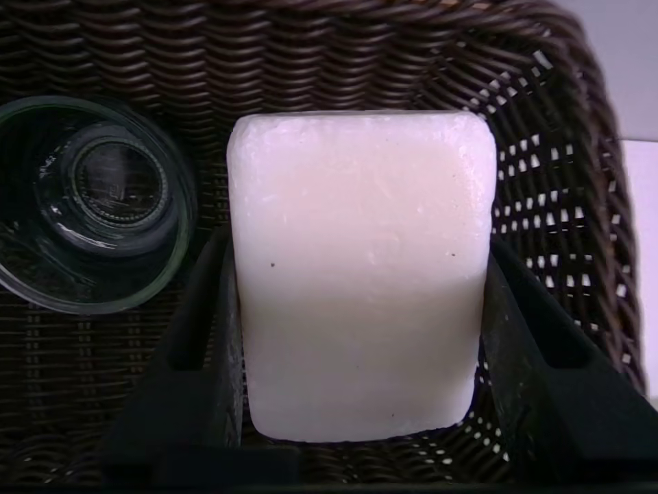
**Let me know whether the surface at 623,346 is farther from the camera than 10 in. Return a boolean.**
False

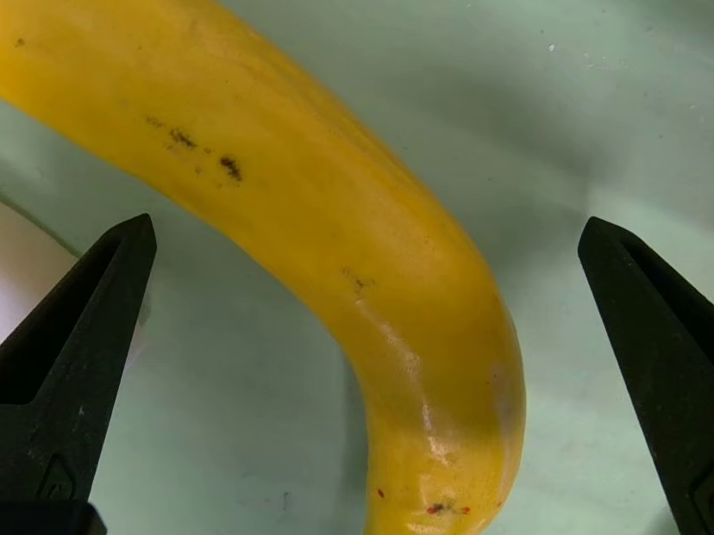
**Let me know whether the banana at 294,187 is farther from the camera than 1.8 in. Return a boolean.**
True

